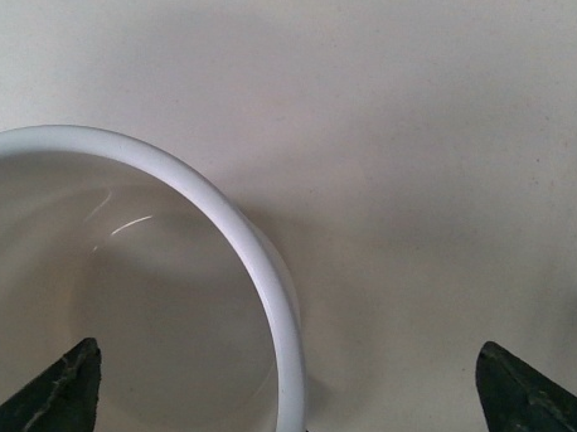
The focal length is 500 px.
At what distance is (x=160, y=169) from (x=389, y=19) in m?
0.12

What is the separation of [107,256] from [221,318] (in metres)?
0.05

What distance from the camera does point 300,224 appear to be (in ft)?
0.56

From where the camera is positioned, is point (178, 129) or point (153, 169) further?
point (178, 129)

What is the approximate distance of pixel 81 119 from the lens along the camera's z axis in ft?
0.59

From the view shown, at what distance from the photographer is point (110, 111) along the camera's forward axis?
0.18 metres

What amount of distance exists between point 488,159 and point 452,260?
0.04m

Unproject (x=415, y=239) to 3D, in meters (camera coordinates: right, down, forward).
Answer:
(0.041, 0.008, 0.168)

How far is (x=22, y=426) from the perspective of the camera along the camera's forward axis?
0.07 m

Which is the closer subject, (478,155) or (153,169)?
(153,169)

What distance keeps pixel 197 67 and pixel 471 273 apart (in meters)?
0.12

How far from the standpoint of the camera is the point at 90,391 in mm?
88

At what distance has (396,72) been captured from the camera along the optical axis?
17.4 cm

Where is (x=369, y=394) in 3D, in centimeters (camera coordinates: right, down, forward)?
(2.6, 5.9, 16.3)

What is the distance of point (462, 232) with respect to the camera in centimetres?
16.8

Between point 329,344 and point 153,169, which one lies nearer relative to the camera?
point 153,169

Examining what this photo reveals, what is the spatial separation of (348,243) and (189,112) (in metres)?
0.07

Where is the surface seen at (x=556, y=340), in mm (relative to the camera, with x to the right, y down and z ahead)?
(84, 39, 162)

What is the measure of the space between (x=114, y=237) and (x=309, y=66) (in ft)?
0.30

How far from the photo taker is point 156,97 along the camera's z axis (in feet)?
0.58

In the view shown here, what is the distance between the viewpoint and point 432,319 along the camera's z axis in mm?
165
